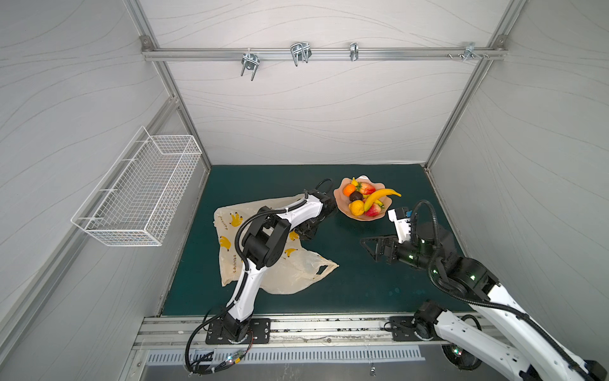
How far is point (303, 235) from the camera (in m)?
0.861
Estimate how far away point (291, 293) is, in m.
0.816
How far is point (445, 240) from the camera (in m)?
0.489
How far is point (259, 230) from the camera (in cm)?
57.7
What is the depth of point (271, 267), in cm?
57.9
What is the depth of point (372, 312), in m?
0.796
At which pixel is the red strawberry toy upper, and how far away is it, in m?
(366, 188), 1.042 m
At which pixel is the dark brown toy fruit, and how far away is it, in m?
(356, 195), 1.055 m
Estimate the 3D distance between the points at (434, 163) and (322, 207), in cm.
83.7
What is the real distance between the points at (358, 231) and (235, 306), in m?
0.581
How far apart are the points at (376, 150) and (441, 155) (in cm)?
33.5
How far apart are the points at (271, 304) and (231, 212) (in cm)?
38.7
